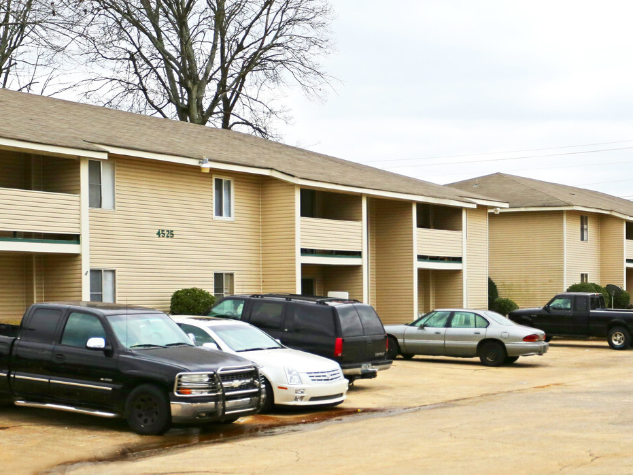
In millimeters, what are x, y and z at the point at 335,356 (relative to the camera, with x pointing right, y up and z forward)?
(348, -2162, 15982)

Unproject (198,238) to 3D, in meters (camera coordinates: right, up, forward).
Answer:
(-3.48, -0.03, 25.99)

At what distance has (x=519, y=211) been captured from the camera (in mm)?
41552

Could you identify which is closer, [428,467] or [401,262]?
[428,467]

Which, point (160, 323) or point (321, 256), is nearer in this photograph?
point (160, 323)

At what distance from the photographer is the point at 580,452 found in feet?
32.2

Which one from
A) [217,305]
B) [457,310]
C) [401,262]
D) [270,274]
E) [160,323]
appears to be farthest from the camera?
[401,262]

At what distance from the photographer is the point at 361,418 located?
1356cm

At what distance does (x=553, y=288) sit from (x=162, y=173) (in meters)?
22.7

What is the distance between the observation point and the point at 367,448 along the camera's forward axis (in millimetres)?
10539

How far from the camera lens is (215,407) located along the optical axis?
1196 centimetres

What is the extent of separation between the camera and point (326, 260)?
1115 inches

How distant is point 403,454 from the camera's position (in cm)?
1001

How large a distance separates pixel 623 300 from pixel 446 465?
35475 mm

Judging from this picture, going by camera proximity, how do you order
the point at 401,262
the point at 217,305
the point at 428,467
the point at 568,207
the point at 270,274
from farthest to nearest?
the point at 568,207 > the point at 401,262 > the point at 270,274 > the point at 217,305 > the point at 428,467

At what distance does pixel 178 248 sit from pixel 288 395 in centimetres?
1214

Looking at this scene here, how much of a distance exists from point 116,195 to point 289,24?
88.3 ft

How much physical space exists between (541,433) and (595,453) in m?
1.67

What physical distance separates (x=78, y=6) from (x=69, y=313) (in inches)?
1356

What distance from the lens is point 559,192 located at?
45.2m

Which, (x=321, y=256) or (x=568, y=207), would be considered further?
(x=568, y=207)

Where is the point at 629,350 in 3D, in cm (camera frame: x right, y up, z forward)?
(984, -356, 2727)

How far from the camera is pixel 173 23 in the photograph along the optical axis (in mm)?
45671
